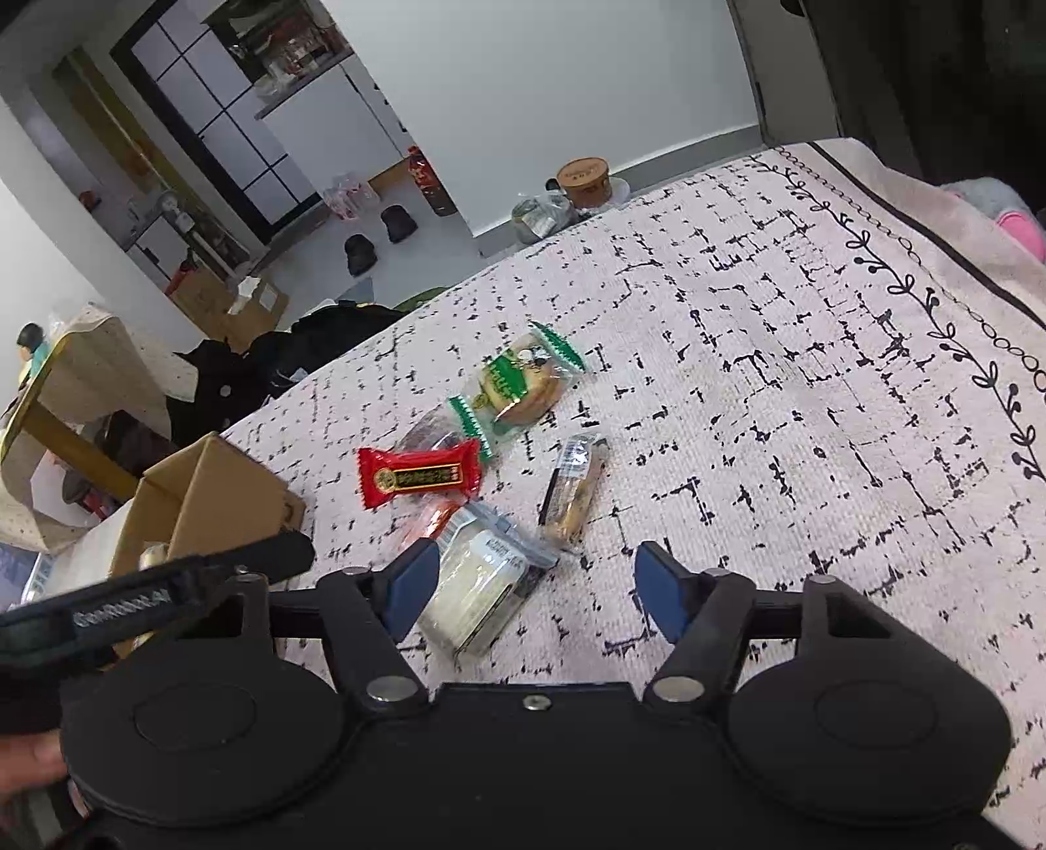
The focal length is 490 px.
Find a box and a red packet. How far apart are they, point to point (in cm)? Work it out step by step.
Box: pixel (208, 500), depth ≈ 26.7 cm
Red packet: pixel (386, 473), depth ≈ 26.6 cm
Gap across the image ≈ 13.3 cm
Depth gap = 26.7 - 26.6 = 0.1 cm
Distance = √(gap across the image² + depth gap²) = √(13.3² + 0.1²) = 13.3 cm
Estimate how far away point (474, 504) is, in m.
0.259
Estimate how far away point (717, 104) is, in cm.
108.3
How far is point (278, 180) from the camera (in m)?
2.490
